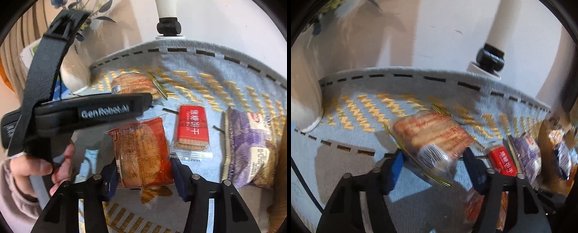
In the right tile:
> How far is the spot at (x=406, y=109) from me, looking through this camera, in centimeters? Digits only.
15.1
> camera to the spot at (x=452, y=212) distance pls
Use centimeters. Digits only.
9.1
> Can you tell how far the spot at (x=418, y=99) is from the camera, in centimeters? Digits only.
14.7
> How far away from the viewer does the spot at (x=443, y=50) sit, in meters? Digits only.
0.160
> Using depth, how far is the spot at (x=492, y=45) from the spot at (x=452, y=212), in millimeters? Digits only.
193
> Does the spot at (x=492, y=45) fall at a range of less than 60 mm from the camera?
No
